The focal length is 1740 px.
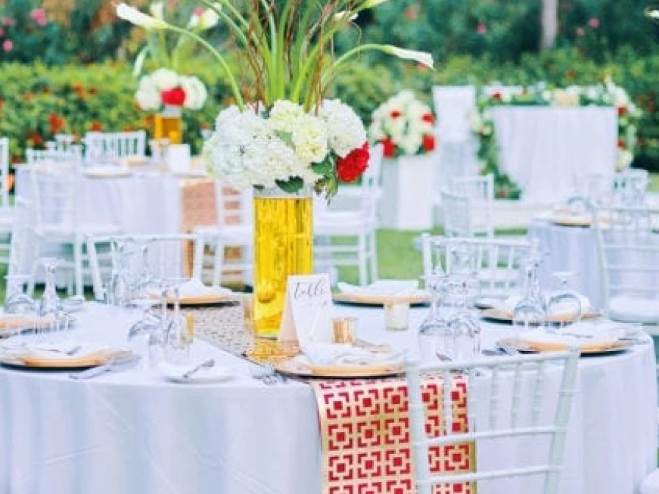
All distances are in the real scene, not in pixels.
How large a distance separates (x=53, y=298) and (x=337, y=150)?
908mm

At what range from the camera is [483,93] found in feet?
54.6

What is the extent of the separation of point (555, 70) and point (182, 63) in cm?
584

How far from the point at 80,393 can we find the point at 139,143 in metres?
8.52

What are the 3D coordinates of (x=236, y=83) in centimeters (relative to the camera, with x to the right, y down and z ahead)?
(-26, -47, 494)

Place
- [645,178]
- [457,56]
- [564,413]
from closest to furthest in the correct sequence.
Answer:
1. [564,413]
2. [645,178]
3. [457,56]

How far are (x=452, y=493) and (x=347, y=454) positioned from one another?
1.14 ft

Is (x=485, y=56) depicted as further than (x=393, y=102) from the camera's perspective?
Yes

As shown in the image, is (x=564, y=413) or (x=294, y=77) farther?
(x=294, y=77)

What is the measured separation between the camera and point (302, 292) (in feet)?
15.8

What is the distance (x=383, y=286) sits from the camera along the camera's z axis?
5.67 m

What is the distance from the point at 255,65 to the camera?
191 inches

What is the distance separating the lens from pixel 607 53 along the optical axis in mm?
22952

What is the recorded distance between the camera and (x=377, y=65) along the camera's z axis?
21168mm

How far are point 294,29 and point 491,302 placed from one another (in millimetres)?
1152

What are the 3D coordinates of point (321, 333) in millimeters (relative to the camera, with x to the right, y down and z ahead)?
(-24, 237, 4807)

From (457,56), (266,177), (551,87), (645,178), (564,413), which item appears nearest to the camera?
(564,413)

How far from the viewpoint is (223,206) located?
428 inches

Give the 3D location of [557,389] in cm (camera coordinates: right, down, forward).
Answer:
(59, 37, 454)

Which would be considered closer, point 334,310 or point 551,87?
point 334,310

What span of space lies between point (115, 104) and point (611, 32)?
28.6 ft

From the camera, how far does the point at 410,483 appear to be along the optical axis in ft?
14.3

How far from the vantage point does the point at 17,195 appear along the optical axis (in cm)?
1076
